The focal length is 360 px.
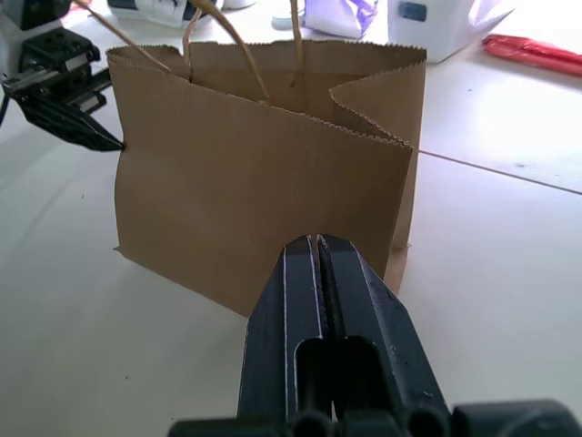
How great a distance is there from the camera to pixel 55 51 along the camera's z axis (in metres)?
0.26

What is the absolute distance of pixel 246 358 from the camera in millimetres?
62

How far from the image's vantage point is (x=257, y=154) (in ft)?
0.42

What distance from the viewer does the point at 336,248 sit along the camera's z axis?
0.08m

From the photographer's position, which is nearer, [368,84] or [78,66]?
[368,84]

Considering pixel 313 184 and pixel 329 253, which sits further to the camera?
pixel 313 184

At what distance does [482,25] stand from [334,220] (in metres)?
0.47

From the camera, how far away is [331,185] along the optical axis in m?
0.12

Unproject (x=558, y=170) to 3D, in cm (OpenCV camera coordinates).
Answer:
(22.4, -4.1, 29.3)

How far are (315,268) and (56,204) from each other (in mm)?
334

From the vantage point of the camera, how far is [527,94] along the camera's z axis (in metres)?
0.38

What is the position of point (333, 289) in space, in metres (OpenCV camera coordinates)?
(0.009, 0.013, 0.070)

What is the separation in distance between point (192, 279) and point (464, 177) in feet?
0.76

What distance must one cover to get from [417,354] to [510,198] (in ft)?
0.88

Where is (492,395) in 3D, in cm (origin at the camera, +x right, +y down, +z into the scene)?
(10.7, 9.1, 18.6)

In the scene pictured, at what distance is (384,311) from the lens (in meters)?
0.07

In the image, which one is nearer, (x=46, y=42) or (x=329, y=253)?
(x=329, y=253)

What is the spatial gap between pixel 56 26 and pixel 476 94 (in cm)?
40.2

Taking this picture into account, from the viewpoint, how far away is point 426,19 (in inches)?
16.18

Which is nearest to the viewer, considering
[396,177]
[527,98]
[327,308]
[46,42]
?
[327,308]

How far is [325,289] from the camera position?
0.237 ft

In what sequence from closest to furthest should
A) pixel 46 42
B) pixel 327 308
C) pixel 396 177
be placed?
pixel 327 308 < pixel 396 177 < pixel 46 42

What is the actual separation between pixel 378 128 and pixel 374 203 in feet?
0.07
